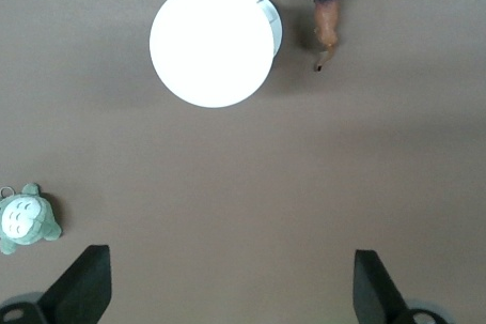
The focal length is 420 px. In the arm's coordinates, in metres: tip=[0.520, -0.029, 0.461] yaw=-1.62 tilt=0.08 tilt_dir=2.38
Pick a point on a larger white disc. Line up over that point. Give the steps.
Larger white disc: pixel (210, 45)
Spot straight below the gripper: (269, 111)
Gap right in the image ≈ -0.046 m
Gap up in the image ≈ 0.095 m
Image right, in the arm's axes = (cos(yaw), sin(yaw)) = (cos(-1.62), sin(-1.62)) = (-0.049, -0.999)
Image up, in the arm's axes = (-sin(yaw), cos(yaw)) = (0.999, -0.049)
Move = gap right × image right + gap up × image up = -0.046 × (-0.049, -0.999) + 0.095 × (0.999, -0.049) = (0.097, 0.041) m
Goal = tip + move = (0.520, -0.029) + (0.097, 0.041) = (0.617, 0.012) m
Length of the move = √(0.097² + 0.041²) = 0.105 m
Lined up already (within 0.02 m)? 0.105 ≥ 0.02, so no
